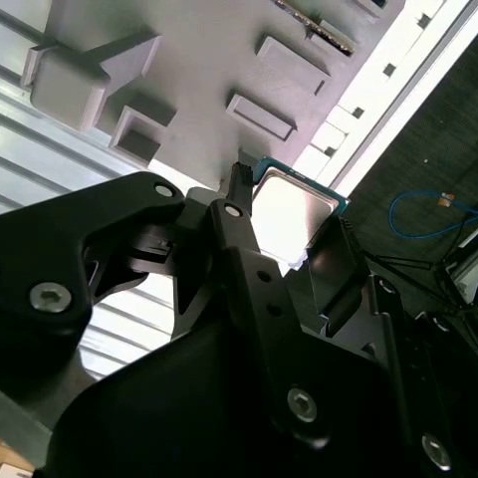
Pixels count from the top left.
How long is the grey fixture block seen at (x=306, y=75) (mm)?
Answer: Physically, the grey fixture block seen at (x=306, y=75) is about 55 mm in length.
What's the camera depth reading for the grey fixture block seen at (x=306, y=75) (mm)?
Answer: From the lens, the grey fixture block seen at (x=306, y=75) is about 299 mm away.
